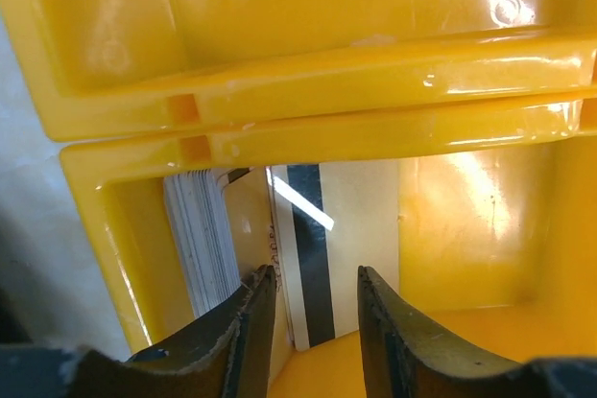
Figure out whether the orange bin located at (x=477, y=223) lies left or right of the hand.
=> Right.
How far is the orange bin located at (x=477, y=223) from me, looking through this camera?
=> Approximately 17.7 centimeters.
